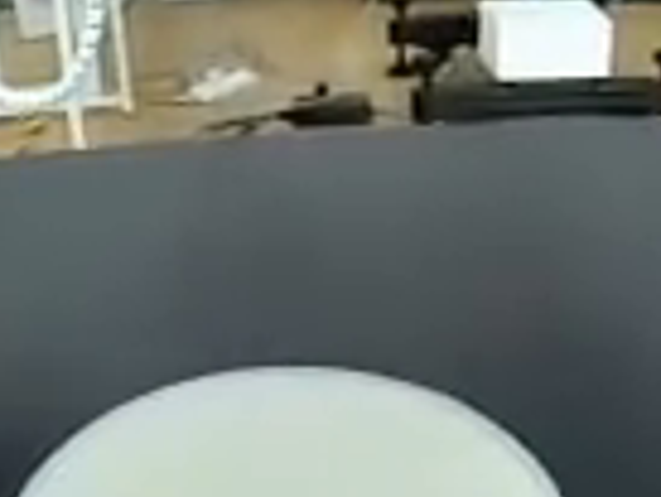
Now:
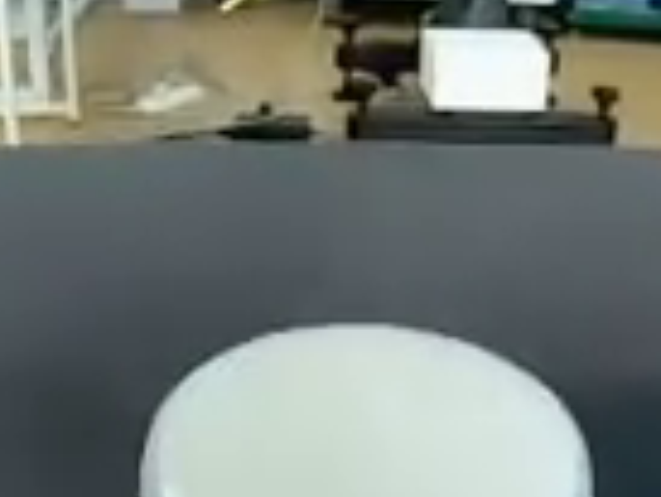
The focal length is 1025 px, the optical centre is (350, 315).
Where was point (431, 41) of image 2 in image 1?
[489, 12]
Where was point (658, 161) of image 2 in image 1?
out of view
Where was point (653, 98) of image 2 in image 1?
out of view
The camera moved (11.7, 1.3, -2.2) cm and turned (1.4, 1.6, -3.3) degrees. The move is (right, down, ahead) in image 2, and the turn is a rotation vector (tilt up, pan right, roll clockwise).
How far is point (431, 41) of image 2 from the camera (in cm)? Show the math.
Match in image 1: (489, 12)
Lens distortion: too large to triangulate
Estimated depth ≈ 242.9 cm
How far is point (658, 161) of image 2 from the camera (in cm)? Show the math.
Match in image 1: out of view, so can't triangulate
Estimated depth ≈ 66.5 cm
